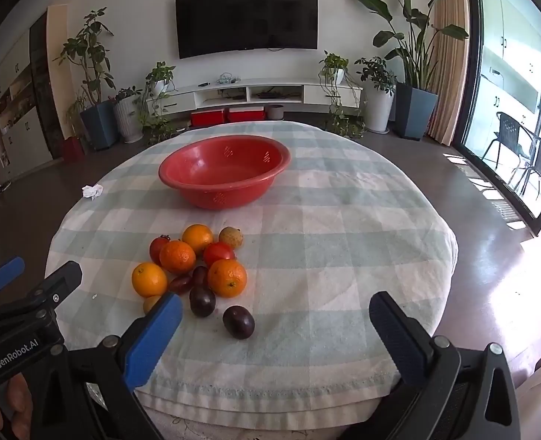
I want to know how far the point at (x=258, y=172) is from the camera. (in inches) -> 15.2 inches
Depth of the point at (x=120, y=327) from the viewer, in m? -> 0.180 metres
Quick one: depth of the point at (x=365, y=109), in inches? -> 71.9 inches
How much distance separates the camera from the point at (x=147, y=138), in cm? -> 203.2 centimetres
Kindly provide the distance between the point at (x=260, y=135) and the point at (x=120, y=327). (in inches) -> 20.0 inches
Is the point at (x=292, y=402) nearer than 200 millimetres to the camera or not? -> yes
